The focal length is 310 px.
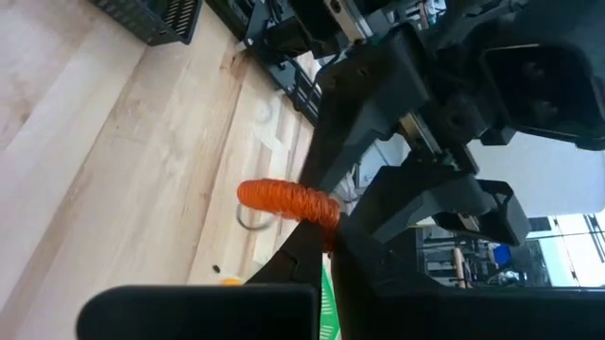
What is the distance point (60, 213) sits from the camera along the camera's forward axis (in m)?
0.24

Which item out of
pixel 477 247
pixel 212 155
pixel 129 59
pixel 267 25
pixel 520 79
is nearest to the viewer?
pixel 520 79

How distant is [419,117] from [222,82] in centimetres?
33.0

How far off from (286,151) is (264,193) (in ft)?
1.43

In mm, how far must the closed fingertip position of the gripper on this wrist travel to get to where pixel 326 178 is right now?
27

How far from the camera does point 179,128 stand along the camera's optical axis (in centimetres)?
34.8

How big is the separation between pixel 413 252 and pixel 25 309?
97.83 inches

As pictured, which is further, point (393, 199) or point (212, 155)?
point (212, 155)

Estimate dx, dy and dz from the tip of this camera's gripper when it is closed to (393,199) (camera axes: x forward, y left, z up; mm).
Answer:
(48, -37, 4)

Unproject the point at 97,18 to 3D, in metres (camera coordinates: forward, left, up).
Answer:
(0.290, 0.194, 0.147)

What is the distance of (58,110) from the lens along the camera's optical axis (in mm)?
248

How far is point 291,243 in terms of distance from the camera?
0.259 feet

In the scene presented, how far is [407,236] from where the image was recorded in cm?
249.2

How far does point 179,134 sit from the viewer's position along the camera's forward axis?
0.35 m

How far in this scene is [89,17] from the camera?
0.929ft

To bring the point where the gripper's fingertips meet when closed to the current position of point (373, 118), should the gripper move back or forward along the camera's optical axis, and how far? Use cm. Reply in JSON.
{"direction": "forward", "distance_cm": 2.6}

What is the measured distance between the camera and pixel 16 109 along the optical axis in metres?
0.23

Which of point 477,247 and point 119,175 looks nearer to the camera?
point 119,175

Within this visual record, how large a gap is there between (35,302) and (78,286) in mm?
27

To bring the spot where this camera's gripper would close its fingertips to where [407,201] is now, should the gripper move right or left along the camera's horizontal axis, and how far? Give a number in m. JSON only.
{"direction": "right", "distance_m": 0.042}

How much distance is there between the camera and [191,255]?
0.33 metres

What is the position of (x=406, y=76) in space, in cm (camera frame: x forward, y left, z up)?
(12.9, -4.5, 4.0)

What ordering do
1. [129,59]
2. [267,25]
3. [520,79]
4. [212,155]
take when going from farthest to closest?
[267,25]
[212,155]
[129,59]
[520,79]

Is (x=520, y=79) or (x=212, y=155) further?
(x=212, y=155)

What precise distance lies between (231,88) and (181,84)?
0.296ft

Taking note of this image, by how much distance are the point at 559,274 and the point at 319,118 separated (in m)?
4.00

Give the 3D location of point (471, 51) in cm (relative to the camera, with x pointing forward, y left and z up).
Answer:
(13.7, -7.7, 5.4)
